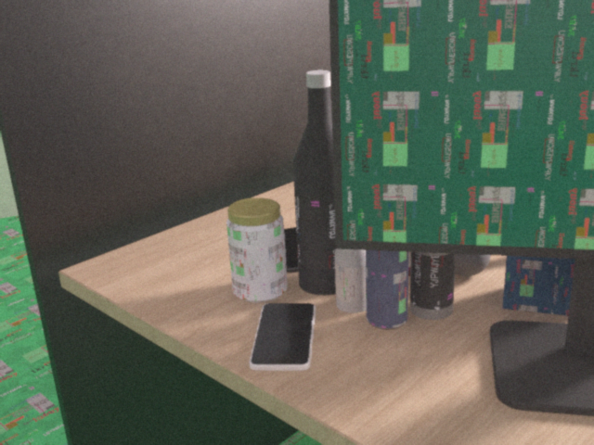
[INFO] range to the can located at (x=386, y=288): 33.5 in
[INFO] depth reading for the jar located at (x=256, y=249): 36.3 in
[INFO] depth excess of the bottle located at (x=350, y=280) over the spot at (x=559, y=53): 9.8 in
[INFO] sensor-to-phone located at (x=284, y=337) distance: 33.7 in
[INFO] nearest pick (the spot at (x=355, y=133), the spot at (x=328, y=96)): the spot at (x=355, y=133)
